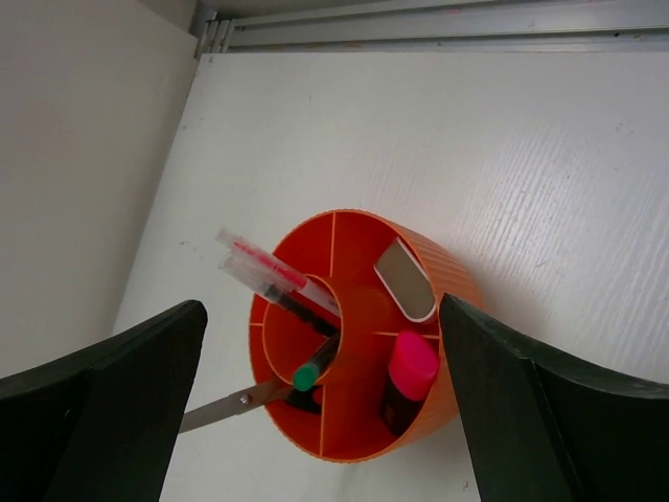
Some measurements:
Please verify whether the lens is less than 20 in from the point at 638,362.
(A) Yes (B) No
A
Which is the more faraway one, the point at 442,187 or the point at 110,417?
(A) the point at 110,417 (B) the point at 442,187
B
Could you estimate how far the point at 490,170 is from the camera?
(A) 6.7 in (B) 11.8 in
B
